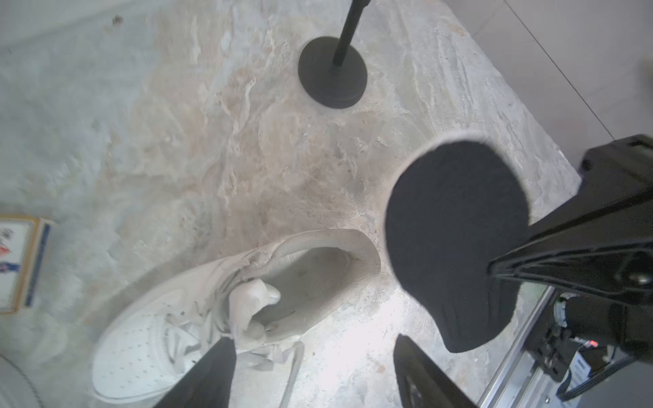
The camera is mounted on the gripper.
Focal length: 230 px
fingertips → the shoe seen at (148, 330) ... 0.178 meters
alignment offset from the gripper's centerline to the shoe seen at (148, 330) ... left: 0.142 meters; down: 0.081 meters
